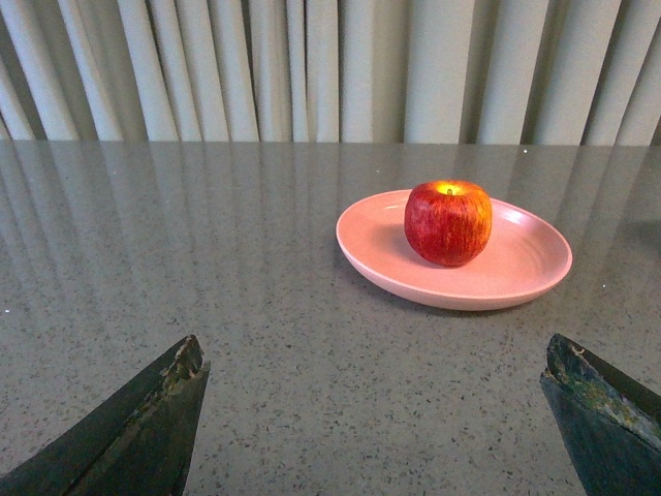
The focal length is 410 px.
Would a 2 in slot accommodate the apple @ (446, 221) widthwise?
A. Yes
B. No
B. No
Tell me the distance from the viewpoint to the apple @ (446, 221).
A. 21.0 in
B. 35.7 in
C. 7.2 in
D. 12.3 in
D. 12.3 in
